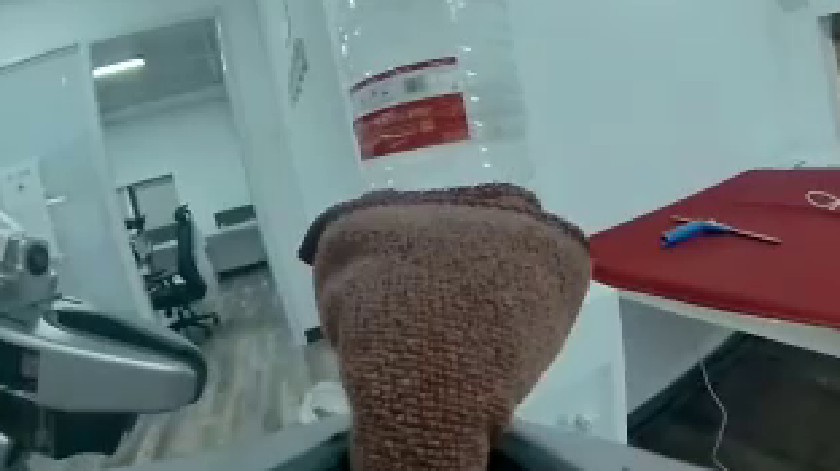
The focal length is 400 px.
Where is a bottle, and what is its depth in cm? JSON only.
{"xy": [426, 25], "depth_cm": 44.6}
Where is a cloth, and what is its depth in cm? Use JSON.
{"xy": [450, 297], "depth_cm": 7.8}
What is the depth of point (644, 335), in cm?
120.0
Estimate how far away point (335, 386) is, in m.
1.821
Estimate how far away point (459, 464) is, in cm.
7.0
